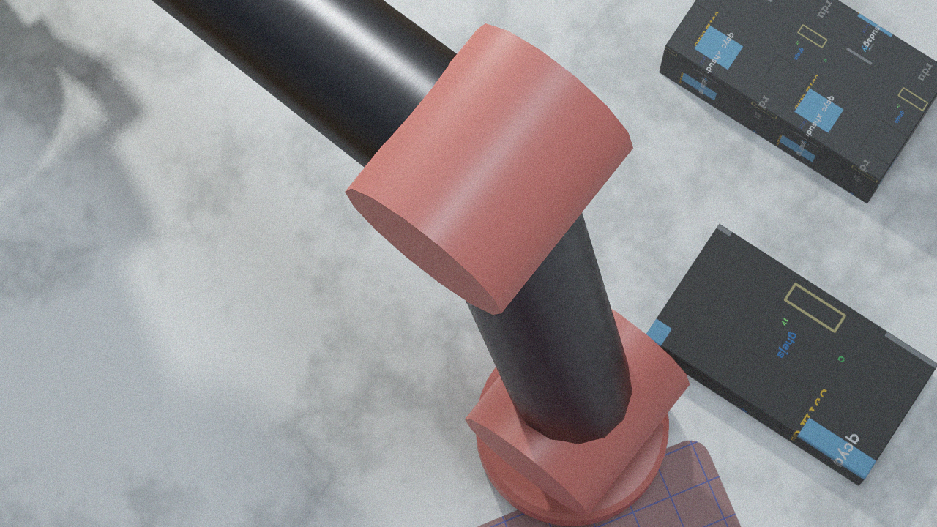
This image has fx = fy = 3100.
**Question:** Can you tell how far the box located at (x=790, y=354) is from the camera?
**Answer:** around 201 cm

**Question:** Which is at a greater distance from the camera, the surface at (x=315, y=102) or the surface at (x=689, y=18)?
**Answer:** the surface at (x=689, y=18)

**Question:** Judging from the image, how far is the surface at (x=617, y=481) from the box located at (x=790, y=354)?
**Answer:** around 14 cm

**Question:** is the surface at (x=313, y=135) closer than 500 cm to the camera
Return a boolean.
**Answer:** true

